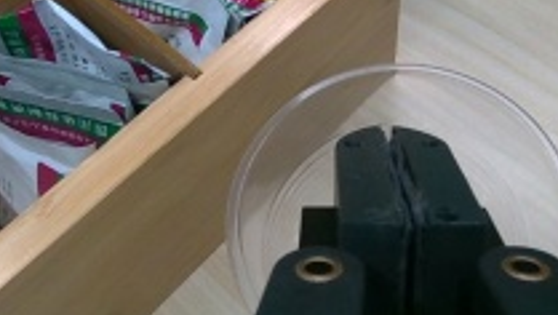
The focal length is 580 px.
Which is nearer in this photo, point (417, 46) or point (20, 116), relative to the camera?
point (20, 116)

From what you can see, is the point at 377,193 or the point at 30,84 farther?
the point at 30,84

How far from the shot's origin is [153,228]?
0.573ft

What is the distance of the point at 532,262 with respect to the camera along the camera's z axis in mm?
72

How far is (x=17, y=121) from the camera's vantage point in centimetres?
16.5

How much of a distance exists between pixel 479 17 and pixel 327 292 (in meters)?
0.218

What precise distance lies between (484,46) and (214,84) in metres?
0.140

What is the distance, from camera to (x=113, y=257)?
0.552 ft

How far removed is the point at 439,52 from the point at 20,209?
0.172 metres

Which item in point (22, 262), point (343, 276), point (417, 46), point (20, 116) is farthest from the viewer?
point (417, 46)

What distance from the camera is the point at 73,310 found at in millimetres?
169

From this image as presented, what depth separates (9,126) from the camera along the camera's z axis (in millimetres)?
167

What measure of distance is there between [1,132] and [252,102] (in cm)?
6.9

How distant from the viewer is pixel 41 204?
149 mm

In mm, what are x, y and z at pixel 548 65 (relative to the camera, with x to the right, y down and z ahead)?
(115, -39, 237)

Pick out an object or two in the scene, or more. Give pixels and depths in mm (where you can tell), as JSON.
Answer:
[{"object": "cup", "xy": [532, 148]}, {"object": "box", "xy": [172, 217], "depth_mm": 179}]

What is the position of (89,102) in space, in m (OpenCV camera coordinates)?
(-0.052, -0.015, 0.165)

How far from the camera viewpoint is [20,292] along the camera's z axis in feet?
0.479
